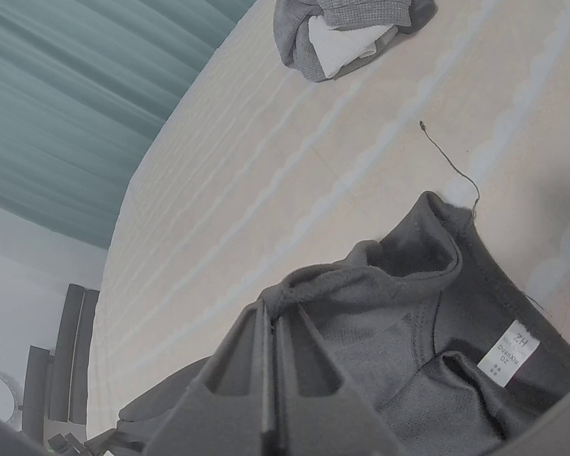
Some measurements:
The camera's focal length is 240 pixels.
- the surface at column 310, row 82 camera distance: 28.8 centimeters
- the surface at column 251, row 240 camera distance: 28.2 centimeters
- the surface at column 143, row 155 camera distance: 150.8 centimeters
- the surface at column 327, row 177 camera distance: 22.8 centimeters
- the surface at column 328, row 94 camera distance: 25.6 centimeters
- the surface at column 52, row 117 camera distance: 105.5 centimeters
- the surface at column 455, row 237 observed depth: 13.3 centimeters
